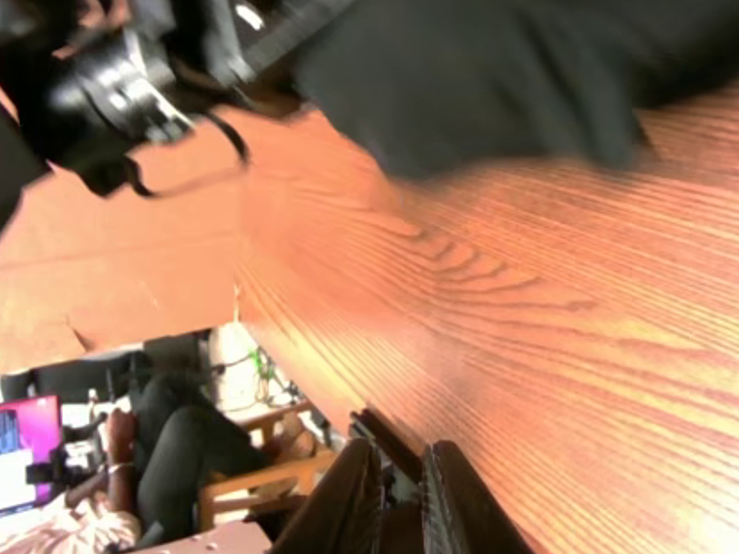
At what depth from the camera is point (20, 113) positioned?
281 millimetres

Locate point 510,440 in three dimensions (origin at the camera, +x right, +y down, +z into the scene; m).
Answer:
(0.104, 0.120, 0.423)

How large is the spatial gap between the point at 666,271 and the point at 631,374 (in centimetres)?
6.5

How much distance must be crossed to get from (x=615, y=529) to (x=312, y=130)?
0.499 metres

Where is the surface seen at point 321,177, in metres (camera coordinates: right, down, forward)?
(-0.053, -0.113, 0.651)

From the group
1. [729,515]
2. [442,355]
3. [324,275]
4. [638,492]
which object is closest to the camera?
[729,515]

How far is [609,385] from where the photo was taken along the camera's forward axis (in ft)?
1.129

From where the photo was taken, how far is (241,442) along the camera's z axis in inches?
70.74

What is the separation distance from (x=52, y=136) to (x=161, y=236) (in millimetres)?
606

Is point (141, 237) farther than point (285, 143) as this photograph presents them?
Yes

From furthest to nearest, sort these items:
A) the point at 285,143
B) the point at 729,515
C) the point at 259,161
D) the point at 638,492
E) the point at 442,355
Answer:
the point at 259,161
the point at 285,143
the point at 442,355
the point at 638,492
the point at 729,515

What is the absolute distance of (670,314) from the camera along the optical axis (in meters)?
0.307

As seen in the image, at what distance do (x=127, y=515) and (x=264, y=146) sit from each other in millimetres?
1383

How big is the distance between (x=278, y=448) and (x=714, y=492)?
1.768 m

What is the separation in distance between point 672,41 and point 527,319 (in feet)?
0.668

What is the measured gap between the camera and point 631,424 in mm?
334

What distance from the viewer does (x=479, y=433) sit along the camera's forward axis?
45.3 cm

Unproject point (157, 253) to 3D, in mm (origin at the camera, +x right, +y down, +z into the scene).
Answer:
(-313, -35, 873)

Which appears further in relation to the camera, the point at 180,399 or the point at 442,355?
the point at 180,399

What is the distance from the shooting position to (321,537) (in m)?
0.062

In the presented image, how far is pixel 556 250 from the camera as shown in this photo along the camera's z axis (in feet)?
1.222

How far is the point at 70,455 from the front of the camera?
2387mm

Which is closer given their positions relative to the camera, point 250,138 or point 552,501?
point 552,501
